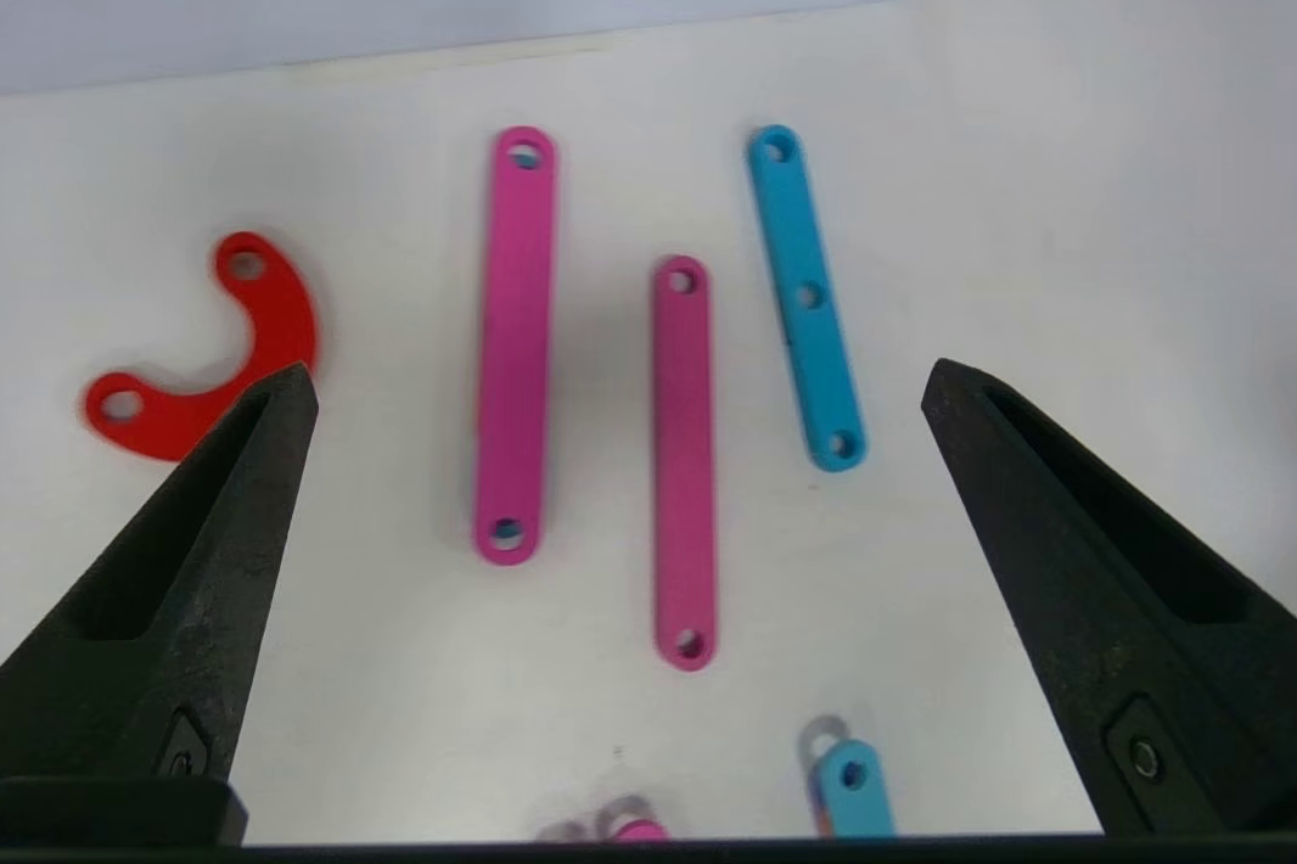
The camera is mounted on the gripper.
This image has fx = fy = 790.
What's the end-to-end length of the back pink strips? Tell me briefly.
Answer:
That's around 13.0 centimeters.
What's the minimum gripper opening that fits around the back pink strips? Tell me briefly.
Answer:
I'd estimate 1.9 centimeters.
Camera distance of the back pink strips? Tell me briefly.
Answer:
Its depth is about 24.3 centimeters.
